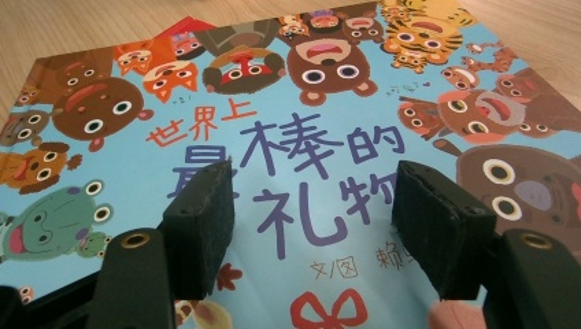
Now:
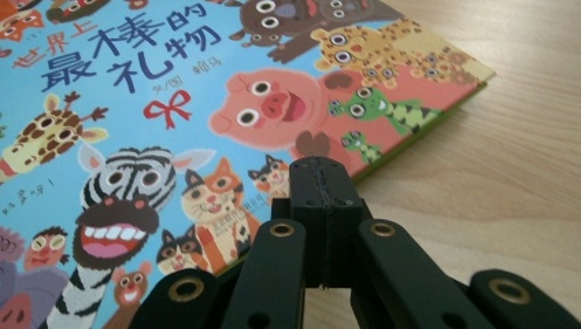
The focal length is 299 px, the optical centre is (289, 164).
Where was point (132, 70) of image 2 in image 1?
[287, 213]
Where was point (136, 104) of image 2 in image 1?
[282, 286]
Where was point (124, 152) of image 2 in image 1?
out of view
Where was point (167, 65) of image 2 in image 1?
[339, 226]
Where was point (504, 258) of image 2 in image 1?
out of view
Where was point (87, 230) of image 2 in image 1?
out of view
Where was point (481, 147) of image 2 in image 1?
out of view
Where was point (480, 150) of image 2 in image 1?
out of view
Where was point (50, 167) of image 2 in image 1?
out of view
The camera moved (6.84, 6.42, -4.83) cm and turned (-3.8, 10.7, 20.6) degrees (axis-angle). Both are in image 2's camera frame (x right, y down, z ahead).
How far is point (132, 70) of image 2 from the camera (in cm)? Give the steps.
In image 1: (287, 213)
Lens distortion: small
Without the rotation = (287, 213) rotated by (3.8, -10.7, -20.6) degrees = (246, 201)
Parallax in y = 201 − 70 = 131 px
Pixels from centre = 201 − 164 = 37 px
Depth = (focal length × move down − pixels from centre × move ahead) / parallax = (299 × 6.42 − 37 × (-4.83)) / 131 = (1919.58 − (-178.71)) / 131 = 2098.29 / 131 = 16.0 cm
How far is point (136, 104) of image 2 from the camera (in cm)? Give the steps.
In image 1: (282, 286)
Lens distortion: small
Without the rotation = (282, 286) rotated by (3.8, -10.7, -20.6) degrees = (267, 269)
Parallax in y = 269 − 104 = 165 px
Pixels from centre = 269 − 164 = 105 px
Depth = (focal length × move down − pixels from centre × move ahead) / parallax = (299 × 6.42 − 105 × (-4.83)) / 165 = (1919.58 − (-507.15)) / 165 = 2426.73 / 165 = 14.7 cm
